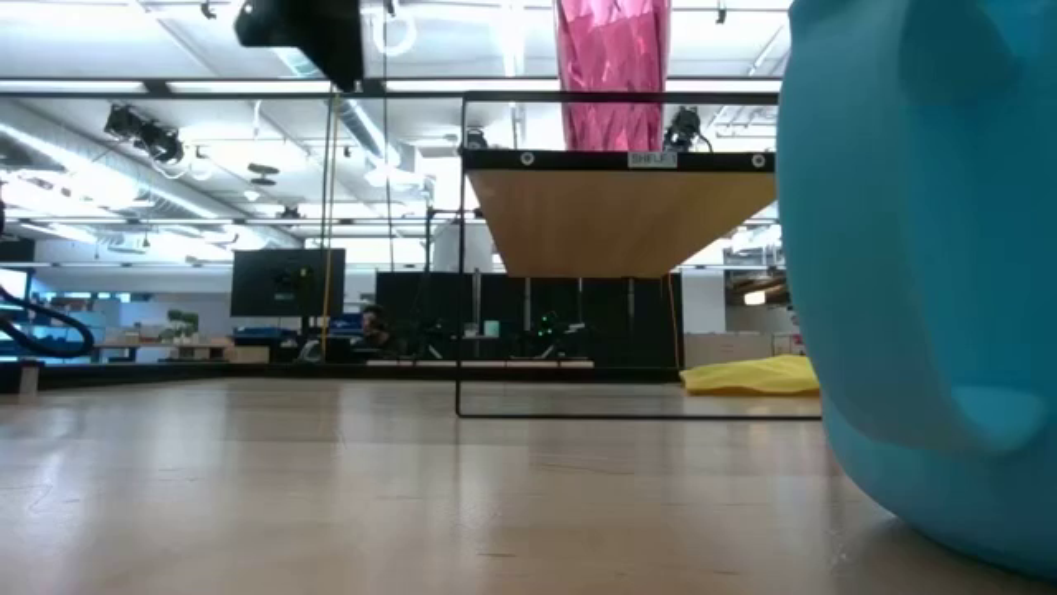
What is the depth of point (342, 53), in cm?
34.3
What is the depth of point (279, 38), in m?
0.422
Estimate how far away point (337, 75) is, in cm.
36.2
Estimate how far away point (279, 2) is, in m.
0.353
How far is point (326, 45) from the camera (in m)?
0.363
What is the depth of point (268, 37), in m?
0.418
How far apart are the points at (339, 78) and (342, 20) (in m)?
0.036
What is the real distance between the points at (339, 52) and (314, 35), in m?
0.034
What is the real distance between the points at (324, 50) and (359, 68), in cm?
3.2
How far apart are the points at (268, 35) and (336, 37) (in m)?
0.119
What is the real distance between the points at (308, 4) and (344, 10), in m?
0.021
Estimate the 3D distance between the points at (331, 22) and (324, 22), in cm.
0.4
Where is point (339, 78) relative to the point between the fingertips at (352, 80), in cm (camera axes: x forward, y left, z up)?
0.2, 1.0, 0.2
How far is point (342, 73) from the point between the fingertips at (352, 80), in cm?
1.1
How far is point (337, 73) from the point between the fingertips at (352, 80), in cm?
1.2
